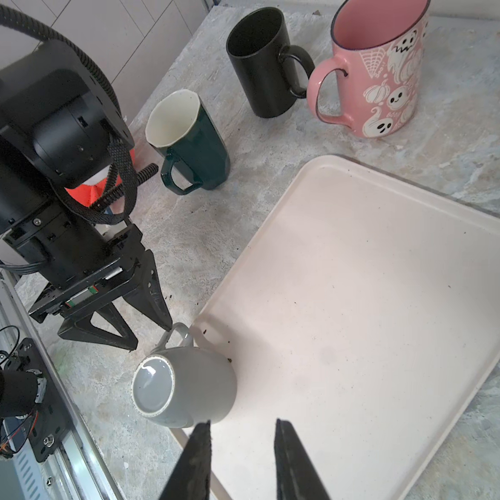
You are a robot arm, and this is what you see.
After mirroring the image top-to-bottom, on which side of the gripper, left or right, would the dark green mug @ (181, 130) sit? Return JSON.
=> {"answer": "left"}
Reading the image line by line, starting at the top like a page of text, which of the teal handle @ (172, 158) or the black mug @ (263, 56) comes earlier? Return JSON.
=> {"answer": "the black mug"}
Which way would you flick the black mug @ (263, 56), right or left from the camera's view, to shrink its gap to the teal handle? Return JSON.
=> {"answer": "left"}
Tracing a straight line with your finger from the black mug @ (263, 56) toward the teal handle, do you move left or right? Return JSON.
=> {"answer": "left"}
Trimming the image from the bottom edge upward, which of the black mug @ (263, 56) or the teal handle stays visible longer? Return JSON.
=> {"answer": "the black mug"}
